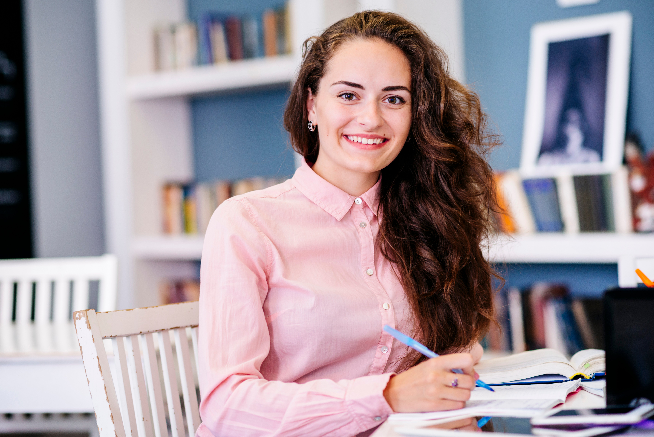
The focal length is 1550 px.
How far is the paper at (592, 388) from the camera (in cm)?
195.8
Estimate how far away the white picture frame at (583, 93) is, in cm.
294.1
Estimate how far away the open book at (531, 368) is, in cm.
203.0
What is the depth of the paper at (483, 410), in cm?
185.3
